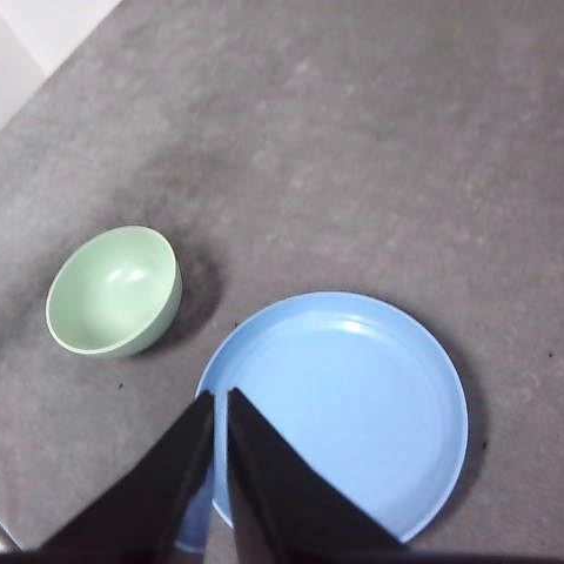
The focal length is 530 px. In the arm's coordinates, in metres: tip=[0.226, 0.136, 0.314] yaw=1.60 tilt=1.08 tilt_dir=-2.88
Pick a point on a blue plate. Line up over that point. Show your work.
Blue plate: at (354, 382)
Going straight down, the gripper lands: below the image
Error right in the image ≈ -0.003 m
Error up in the image ≈ 0.139 m
Image right, in the arm's axes = (cos(yaw), sin(yaw)) = (cos(1.60), sin(1.60)) = (-0.029, 1.000)
Image up, in the arm's axes = (-sin(yaw), cos(yaw)) = (-1.000, -0.029)
Move = error right × image right + error up × image up = -0.003 × (-0.029, 1.000) + 0.139 × (-1.000, -0.029) = (-0.139, -0.007) m
New position = tip + move = (0.226, 0.136) + (-0.139, -0.007) = (0.087, 0.129) m
Length of the move = √((-0.139)² + (-0.007)²) = 0.139 m
Lined up already (within 0.02 m)? 0.139 ≥ 0.02, so no
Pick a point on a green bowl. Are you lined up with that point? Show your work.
Green bowl: at (113, 299)
Going straight down, the gripper lands: below the image
Error right in the image ≈ -0.227 m
Error up in the image ≈ 0.268 m
Image right, in the arm's axes = (cos(yaw), sin(yaw)) = (cos(1.60), sin(1.60)) = (-0.029, 1.000)
Image up, in the arm's axes = (-sin(yaw), cos(yaw)) = (-1.000, -0.029)
Move = error right × image right + error up × image up = -0.227 × (-0.029, 1.000) + 0.268 × (-1.000, -0.029) = (-0.261, -0.235) m
New position = tip + move = (0.226, 0.136) + (-0.261, -0.235) = (-0.035, -0.099) m
Length of the move = √((-0.261)² + (-0.235)²) = 0.351 m
Lined up (within 0.02 m)? 0.351 ≥ 0.02, so no
